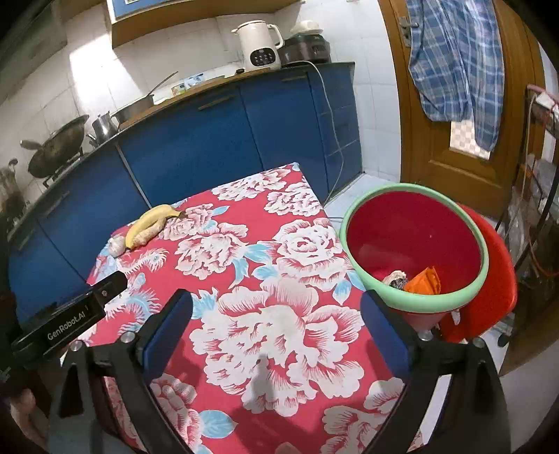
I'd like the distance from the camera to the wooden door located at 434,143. The depth is 34.3 in.
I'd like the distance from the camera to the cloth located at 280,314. The depth is 8.4 in.
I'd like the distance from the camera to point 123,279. The depth is 6.1 in.
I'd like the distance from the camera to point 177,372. The depth is 7.0 in.
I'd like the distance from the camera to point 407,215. The depth is 14.3 in.
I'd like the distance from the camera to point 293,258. The depth is 10.6 in.
